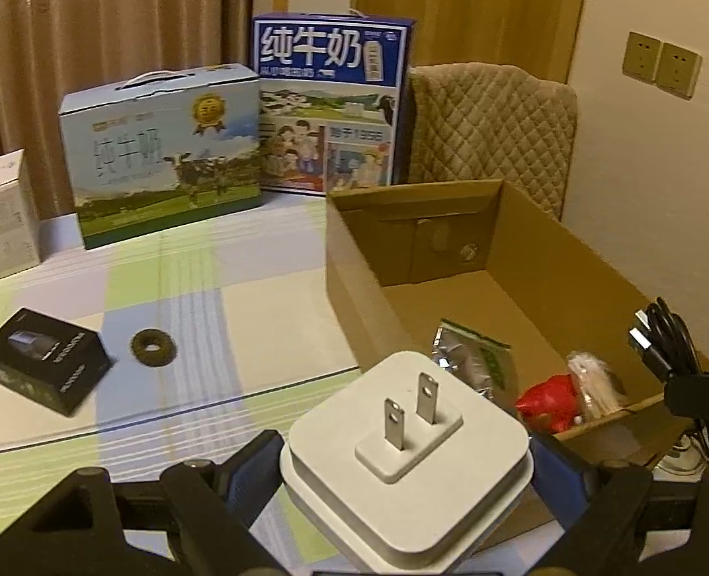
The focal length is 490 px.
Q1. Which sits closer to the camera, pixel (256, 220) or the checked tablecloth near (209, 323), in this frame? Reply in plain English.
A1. Of pixel (256, 220) and the checked tablecloth near (209, 323), the shallower in depth is the checked tablecloth near (209, 323).

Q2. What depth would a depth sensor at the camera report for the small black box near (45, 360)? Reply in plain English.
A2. In this image, the depth of the small black box near (45, 360) is roughly 39.9 cm.

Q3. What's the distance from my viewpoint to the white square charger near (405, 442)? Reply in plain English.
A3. The white square charger near (405, 442) is at a depth of 12.5 cm.

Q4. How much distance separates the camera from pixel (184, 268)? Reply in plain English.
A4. Looking through the camera, pixel (184, 268) is about 59.9 cm away.

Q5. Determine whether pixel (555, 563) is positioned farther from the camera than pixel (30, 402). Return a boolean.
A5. False

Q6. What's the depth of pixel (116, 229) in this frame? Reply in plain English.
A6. The camera sees pixel (116, 229) at a depth of 63.3 cm.

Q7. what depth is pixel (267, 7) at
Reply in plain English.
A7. In camera coordinates, pixel (267, 7) has a depth of 114.5 cm.

